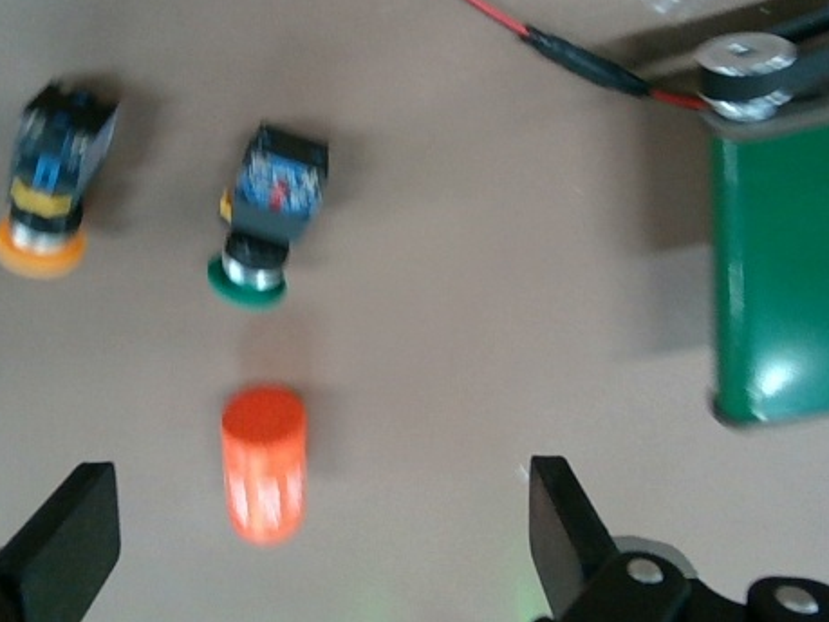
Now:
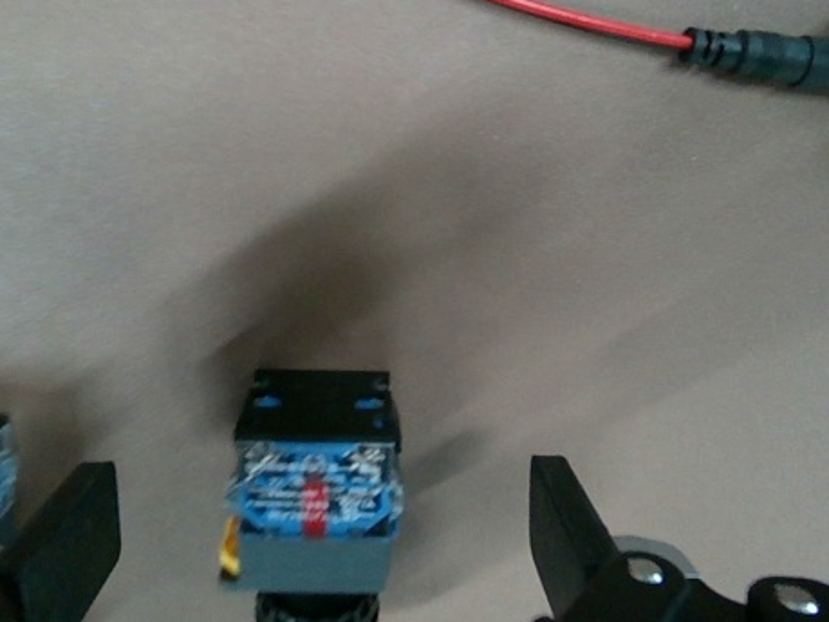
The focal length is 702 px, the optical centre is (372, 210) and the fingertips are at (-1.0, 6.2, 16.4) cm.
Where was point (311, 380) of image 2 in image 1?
[288, 136]
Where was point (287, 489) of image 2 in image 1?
[267, 183]
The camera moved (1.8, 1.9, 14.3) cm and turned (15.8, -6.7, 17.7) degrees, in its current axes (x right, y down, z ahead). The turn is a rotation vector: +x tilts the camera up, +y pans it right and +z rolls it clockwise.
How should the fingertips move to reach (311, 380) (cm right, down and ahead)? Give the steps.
Same point in image 1: (288, 136)
Lens distortion: small
Without the rotation = (288, 136) rotated by (-15.8, 6.7, -17.7) degrees = (381, 345)
Parallax in x = 381 - 311 = 70 px
Pixels from centre = 381 - 372 = 9 px
Depth = (focal length × move right - pixels from centre × move ahead) / parallax = (702 × 1.8 - 9 × 14.3) / 70 = (1263.6 - 128.7) / 70 = 1134.9 / 70 = 16.2 cm
Right of the camera = (x - centre x) × depth / focal length = (311 - 372) × 16.2 / 702 = -1.4 cm
Down from the camera = (y - centre y) × depth / focal length = (380 - 210) × 16.2 / 702 = 3.9 cm
From the fingertips = (right, down, depth) - fingertips = (-1.4, 3.9, 16.2) - (-1.0, 6.2, 16.4) = (-0.4, -2.3, -0.2) cm
Between the fingers? no
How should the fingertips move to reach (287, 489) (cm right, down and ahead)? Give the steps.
Same point in image 1: (267, 183)
Lens distortion: small
Without the rotation = (267, 183) rotated by (-15.8, 6.7, -17.7) degrees = (374, 398)
Parallax in y = 398 - 489 = -91 px
Pixels from centre = 398 - 210 = 188 px
Depth = (focal length × move down - pixels from centre × move ahead) / parallax = (702 × 1.9 - 188 × 14.3) / (-91) = (1333.8 - 2688.4) / (-91) = -1354.6 / (-91) = 14.9 cm
Right of the camera = (x - centre x) × depth / focal length = (287 - 372) × 14.9 / 702 = -1.8 cm
Down from the camera = (y - centre y) × depth / focal length = (489 - 210) × 14.9 / 702 = 5.9 cm
From the fingertips = (right, down, depth) - fingertips = (-1.8, 5.9, 14.9) - (-1.0, 6.2, 16.4) = (-0.8, -0.3, -1.5) cm
Between the fingers? yes
